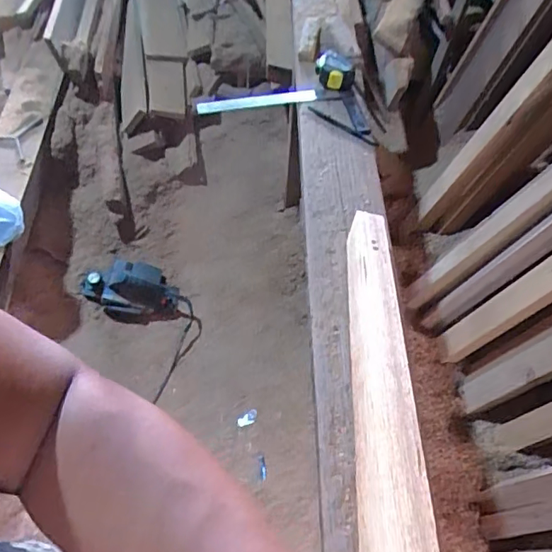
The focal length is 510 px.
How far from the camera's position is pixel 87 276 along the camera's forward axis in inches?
55.63

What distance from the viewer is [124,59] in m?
1.583

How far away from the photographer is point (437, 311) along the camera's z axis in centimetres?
110.4

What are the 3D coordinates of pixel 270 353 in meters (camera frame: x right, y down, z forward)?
(-0.015, 0.221, 1.460)

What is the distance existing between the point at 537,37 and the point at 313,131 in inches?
22.00

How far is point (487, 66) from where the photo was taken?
1.151 metres

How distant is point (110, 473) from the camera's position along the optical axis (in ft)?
0.927

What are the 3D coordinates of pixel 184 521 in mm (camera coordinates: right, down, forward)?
(-49, 132, 275)

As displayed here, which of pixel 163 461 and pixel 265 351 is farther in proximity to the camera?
pixel 265 351

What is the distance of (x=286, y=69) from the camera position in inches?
41.24

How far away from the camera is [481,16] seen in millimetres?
1135

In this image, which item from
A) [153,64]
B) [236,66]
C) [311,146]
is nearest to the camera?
[311,146]

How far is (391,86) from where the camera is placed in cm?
114.7

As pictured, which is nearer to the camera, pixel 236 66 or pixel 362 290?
pixel 362 290

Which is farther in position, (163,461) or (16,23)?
(16,23)

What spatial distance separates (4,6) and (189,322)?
1070 millimetres

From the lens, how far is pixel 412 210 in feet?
3.940

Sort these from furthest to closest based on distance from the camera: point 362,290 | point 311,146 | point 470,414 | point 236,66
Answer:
point 236,66 → point 470,414 → point 311,146 → point 362,290

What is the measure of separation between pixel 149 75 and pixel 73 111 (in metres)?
0.237

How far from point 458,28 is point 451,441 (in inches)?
34.82

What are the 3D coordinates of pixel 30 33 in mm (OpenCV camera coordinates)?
(-709, -701, 1482)

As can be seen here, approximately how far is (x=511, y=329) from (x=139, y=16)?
4.503ft

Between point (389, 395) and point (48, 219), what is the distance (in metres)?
1.266
